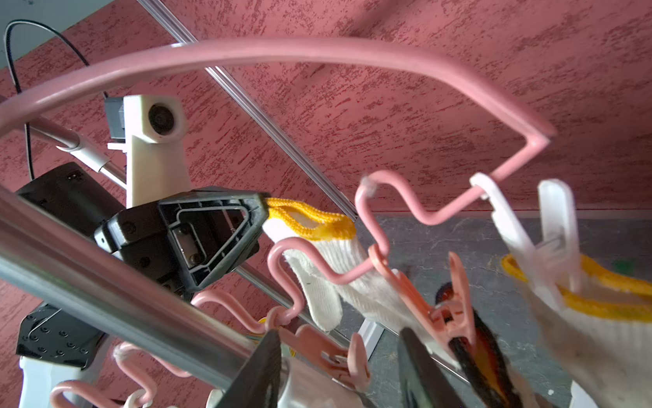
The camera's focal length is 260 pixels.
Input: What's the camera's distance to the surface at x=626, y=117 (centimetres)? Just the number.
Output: 32.5
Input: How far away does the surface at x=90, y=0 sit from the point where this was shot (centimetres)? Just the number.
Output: 67.5
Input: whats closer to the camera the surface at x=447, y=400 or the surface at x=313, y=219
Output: surface at x=447, y=400
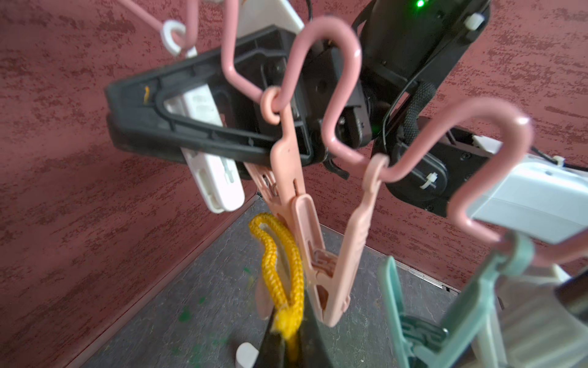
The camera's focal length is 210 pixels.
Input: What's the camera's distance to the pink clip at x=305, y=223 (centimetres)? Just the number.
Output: 10.3
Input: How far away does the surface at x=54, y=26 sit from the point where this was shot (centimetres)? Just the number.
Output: 21.6
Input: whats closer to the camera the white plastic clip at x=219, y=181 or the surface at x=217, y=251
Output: white plastic clip at x=219, y=181
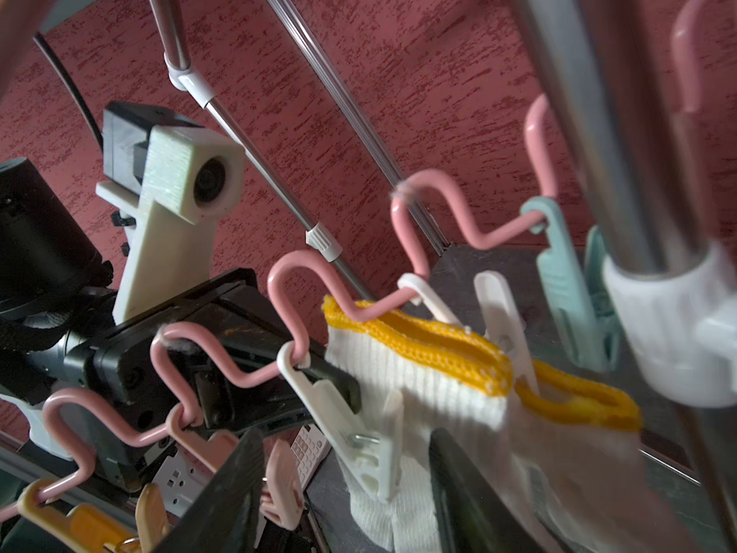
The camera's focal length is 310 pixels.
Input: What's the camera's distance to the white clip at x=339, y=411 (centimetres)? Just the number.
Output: 12.2
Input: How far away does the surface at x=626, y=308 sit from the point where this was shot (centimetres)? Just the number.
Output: 10.0
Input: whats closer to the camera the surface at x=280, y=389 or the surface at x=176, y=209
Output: surface at x=176, y=209
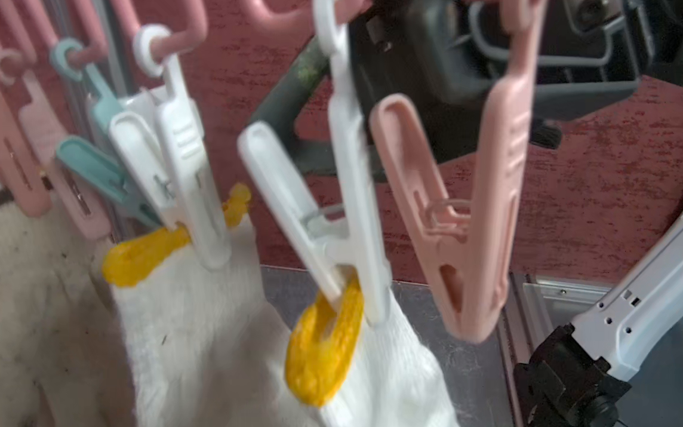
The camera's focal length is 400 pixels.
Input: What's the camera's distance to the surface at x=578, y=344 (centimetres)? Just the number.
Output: 40.9
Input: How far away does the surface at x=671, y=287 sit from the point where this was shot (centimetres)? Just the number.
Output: 36.2
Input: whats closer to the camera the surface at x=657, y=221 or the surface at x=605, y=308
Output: surface at x=605, y=308
